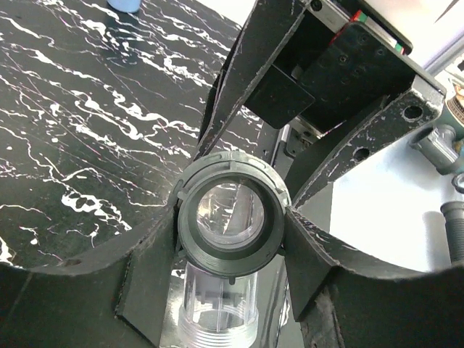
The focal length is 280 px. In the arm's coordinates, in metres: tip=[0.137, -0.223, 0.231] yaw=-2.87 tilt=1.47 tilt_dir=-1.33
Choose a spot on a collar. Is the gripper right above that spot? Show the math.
Collar: at (269, 250)
Spot straight below the gripper: (228, 214)
Offset right in the image ~ 0.019 m
Offset up in the image ~ -0.020 m
Image right, in the arm's axes = (cos(yaw), sin(yaw)) = (cos(-2.87), sin(-2.87)) = (-0.963, -0.268)
Image up, in the arm's axes = (-sin(yaw), cos(yaw)) = (0.268, -0.963)
Move = offset right * image right + offset up * image up = 0.019 * (-0.963, -0.268) + (-0.020) * (0.268, -0.963) = (-0.024, 0.014) m
Target = tip + move = (0.137, -0.223) + (-0.024, 0.014) = (0.113, -0.209) m
Distance to move = sqrt((-0.024)**2 + 0.014**2) = 0.028 m
Lined up (within 0.02 m)? 0.028 >= 0.02, so no
